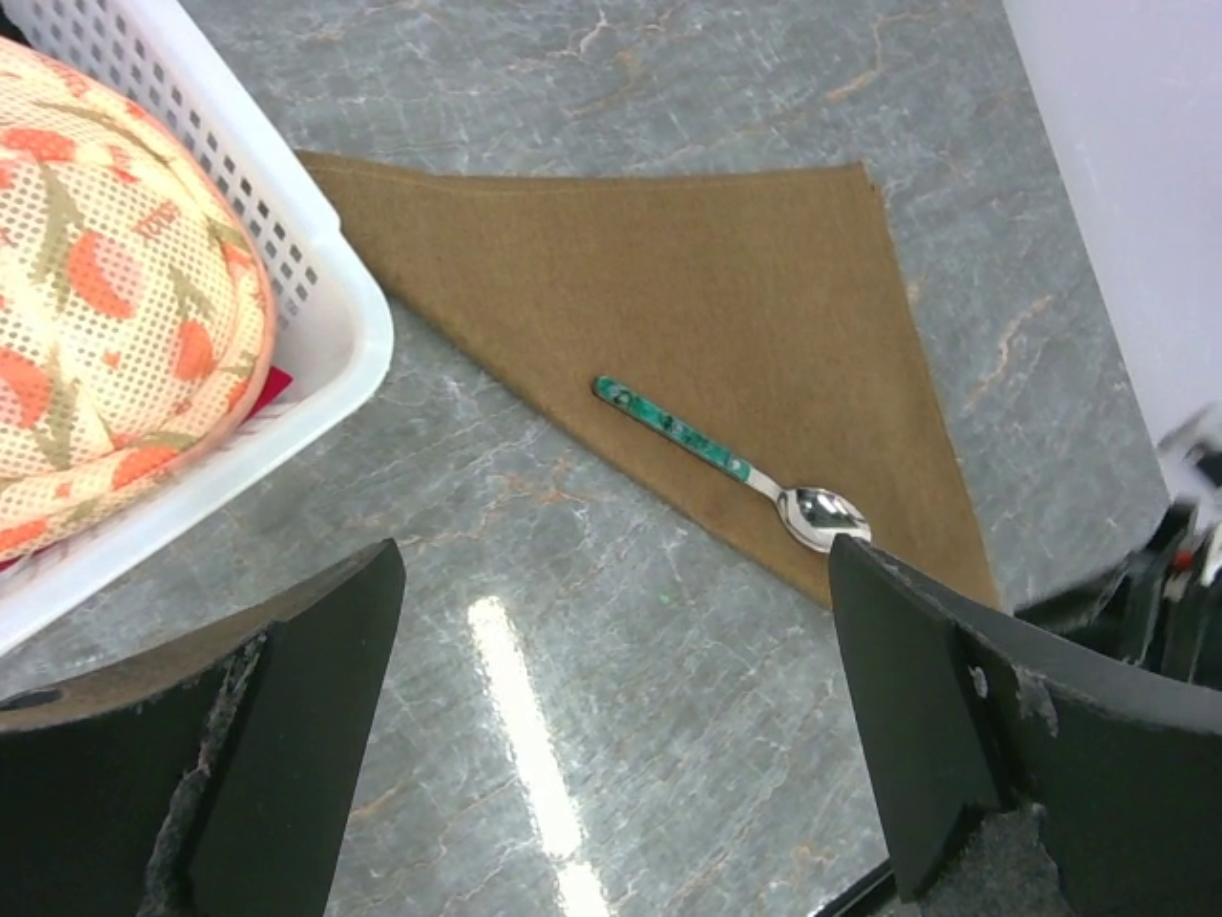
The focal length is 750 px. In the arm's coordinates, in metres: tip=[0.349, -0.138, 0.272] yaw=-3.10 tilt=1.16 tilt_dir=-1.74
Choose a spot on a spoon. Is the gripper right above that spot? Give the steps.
Spoon: at (816, 514)
Going straight down, the gripper lands at: (394, 606)
Error right in the image ≈ 0.263 m
Error up in the image ≈ 0.062 m
Image right, in the arm's axes = (cos(yaw), sin(yaw)) = (cos(-3.10), sin(-3.10)) = (-0.999, -0.042)
Image up, in the arm's axes = (-sin(yaw), cos(yaw)) = (0.042, -0.999)
Move = error right * image right + error up * image up = 0.263 * (-0.999, -0.042) + 0.062 * (0.042, -0.999) = (-0.260, -0.073) m
Target = tip + move = (0.349, -0.138) + (-0.260, -0.073) = (0.089, -0.211) m
Length of the move = sqrt((-0.260)^2 + (-0.073)^2) = 0.270 m
Lined up (within 0.02 m)? 0.270 >= 0.02, so no
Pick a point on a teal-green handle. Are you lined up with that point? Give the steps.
Teal-green handle: at (608, 390)
Going straight down, the gripper lands at: (394, 606)
Error right in the image ≈ 0.114 m
Error up in the image ≈ 0.127 m
Image right, in the arm's axes = (cos(yaw), sin(yaw)) = (cos(-3.10), sin(-3.10)) = (-0.999, -0.042)
Image up, in the arm's axes = (-sin(yaw), cos(yaw)) = (0.042, -0.999)
Move = error right * image right + error up * image up = 0.114 * (-0.999, -0.042) + 0.127 * (0.042, -0.999) = (-0.109, -0.132) m
Target = tip + move = (0.349, -0.138) + (-0.109, -0.132) = (0.240, -0.270) m
Length of the move = sqrt((-0.109)^2 + (-0.132)^2) = 0.171 m
Lined up (within 0.02 m)? 0.171 >= 0.02, so no
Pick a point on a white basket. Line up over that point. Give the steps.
White basket: at (138, 46)
Going straight down, the gripper lands at: (394, 606)
Error right in the image ≈ -0.126 m
Error up in the image ≈ 0.204 m
Image right, in the arm's axes = (cos(yaw), sin(yaw)) = (cos(-3.10), sin(-3.10)) = (-0.999, -0.042)
Image up, in the arm's axes = (-sin(yaw), cos(yaw)) = (0.042, -0.999)
Move = error right * image right + error up * image up = -0.126 * (-0.999, -0.042) + 0.204 * (0.042, -0.999) = (0.134, -0.199) m
Target = tip + move = (0.349, -0.138) + (0.134, -0.199) = (0.483, -0.337) m
Length of the move = sqrt(0.134^2 + (-0.199)^2) = 0.240 m
Lined up to begin with (within 0.02 m)? 0.240 >= 0.02, so no
